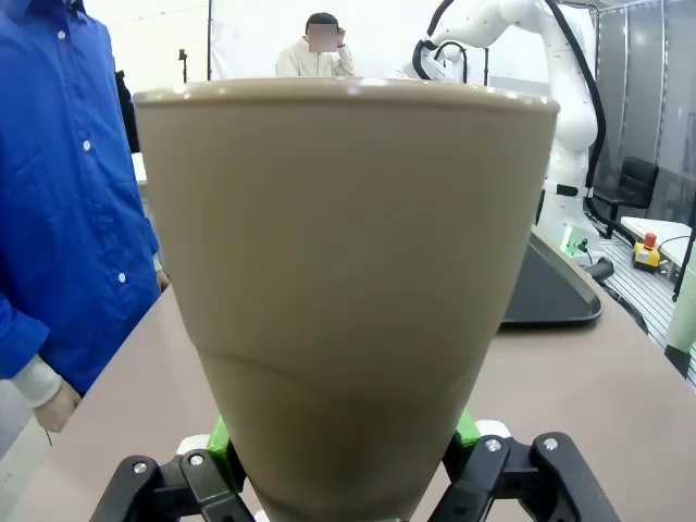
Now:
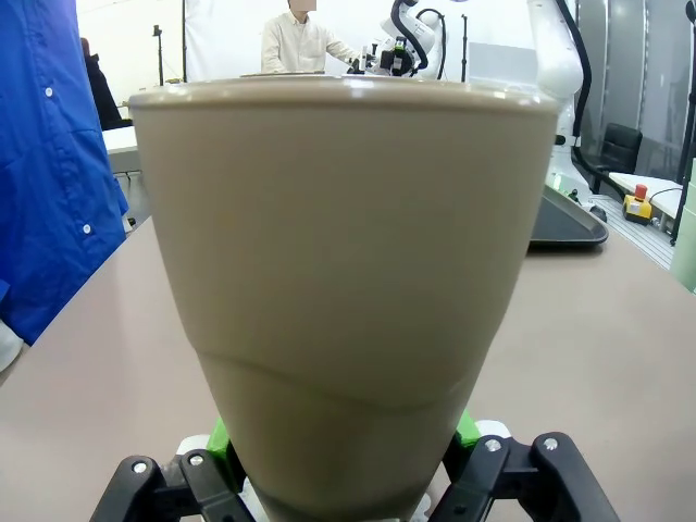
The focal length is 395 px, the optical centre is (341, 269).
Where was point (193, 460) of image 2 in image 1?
on the gripper
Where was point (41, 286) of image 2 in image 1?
[80, 330]
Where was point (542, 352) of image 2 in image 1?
[522, 434]
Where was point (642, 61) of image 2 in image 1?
[660, 93]
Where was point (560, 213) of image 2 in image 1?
[561, 282]
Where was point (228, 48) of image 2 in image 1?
[254, 73]
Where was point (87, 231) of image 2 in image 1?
[122, 279]
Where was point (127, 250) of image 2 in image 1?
[167, 314]
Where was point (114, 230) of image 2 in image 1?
[147, 275]
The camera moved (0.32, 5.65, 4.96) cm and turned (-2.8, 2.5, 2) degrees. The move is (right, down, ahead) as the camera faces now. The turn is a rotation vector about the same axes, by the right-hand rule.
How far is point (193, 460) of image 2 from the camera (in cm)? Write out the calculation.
Same point in image 1: it moves with the camera, so can't triangulate
Estimated depth ≈ 9.3 cm
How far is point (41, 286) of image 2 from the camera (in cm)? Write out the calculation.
Same point in image 1: (80, 330)
Lens distortion: too large to triangulate
Estimated depth ≈ 42.2 cm
